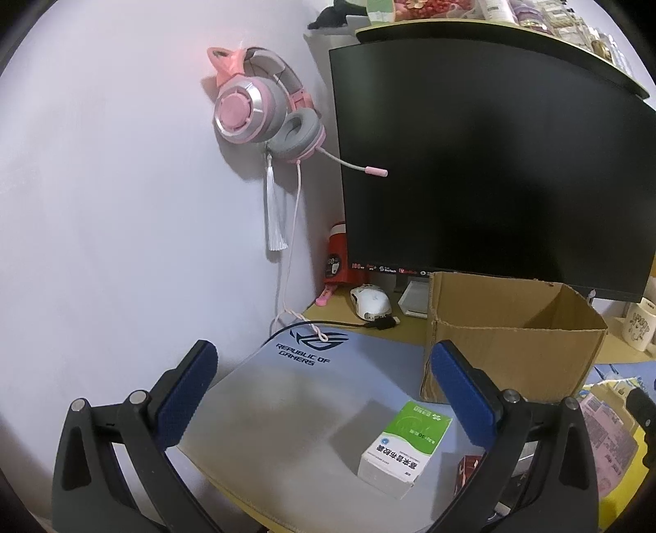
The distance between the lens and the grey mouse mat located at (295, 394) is 28 centimeters.
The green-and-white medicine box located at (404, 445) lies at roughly 15 centimeters from the camera.
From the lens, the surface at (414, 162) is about 30 centimeters away.
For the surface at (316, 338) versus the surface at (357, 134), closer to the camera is the surface at (357, 134).
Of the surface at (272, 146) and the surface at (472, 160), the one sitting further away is the surface at (272, 146).
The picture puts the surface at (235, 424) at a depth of 23 centimeters.
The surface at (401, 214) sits 34 centimeters from the camera.
